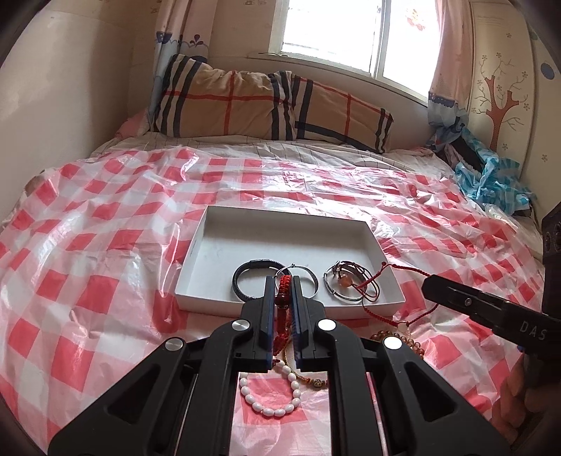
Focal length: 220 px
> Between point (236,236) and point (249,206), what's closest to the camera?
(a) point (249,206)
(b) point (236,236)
b
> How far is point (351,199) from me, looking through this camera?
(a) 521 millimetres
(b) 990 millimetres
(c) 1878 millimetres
a
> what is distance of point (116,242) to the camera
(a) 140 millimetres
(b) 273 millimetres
b
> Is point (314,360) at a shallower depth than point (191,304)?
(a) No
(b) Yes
b
